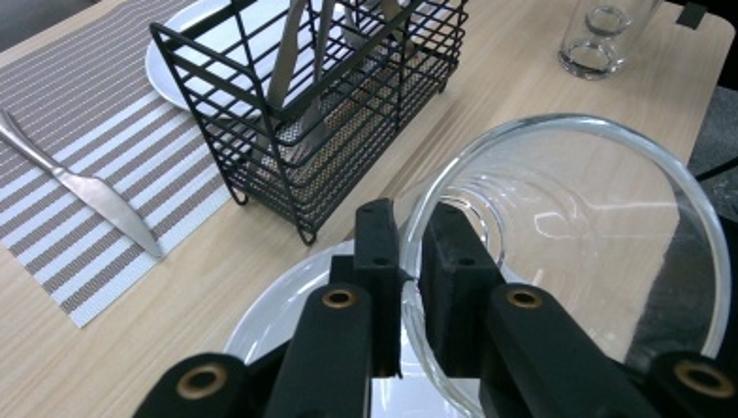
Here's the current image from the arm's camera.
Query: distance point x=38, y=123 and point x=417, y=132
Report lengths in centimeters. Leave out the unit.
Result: 32.8
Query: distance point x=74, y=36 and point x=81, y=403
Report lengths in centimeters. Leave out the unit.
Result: 37.9
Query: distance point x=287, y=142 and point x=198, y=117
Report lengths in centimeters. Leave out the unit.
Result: 6.9
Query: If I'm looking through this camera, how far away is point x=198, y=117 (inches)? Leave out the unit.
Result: 8.9
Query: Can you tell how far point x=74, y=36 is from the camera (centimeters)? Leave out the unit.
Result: 42.7
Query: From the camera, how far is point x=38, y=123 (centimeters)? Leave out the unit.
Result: 35.6
